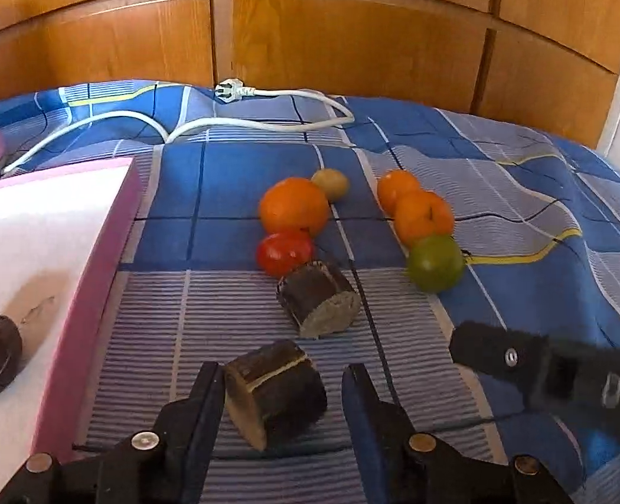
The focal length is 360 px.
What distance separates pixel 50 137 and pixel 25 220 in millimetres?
156

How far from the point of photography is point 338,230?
239 mm

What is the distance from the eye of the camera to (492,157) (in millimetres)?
371

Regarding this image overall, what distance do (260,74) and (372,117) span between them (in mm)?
160

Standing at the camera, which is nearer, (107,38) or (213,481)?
(213,481)

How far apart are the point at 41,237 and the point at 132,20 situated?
32.0 centimetres

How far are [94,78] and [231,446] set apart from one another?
1.551 ft

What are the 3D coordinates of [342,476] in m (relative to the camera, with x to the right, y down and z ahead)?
(0.014, 0.082, 0.115)

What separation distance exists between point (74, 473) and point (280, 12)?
0.480 m

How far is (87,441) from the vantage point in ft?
0.352

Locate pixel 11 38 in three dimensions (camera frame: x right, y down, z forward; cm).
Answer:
(-38.9, -30.1, 29.7)

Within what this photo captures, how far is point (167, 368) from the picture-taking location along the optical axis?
0.143 metres

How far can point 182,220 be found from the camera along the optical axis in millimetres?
228

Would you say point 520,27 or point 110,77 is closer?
point 110,77

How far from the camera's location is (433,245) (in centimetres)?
19.2

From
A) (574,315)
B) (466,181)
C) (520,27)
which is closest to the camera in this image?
(574,315)

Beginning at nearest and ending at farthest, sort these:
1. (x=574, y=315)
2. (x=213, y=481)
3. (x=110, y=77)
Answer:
(x=213, y=481), (x=574, y=315), (x=110, y=77)

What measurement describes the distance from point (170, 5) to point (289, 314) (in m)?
0.414

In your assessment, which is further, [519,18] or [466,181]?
[519,18]

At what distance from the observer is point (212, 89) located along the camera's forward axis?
0.428 metres

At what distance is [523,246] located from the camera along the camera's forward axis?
24.5cm

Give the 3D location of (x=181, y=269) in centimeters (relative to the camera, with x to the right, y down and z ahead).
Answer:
(-7.1, 0.9, 19.3)

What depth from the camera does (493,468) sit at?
6.7 cm
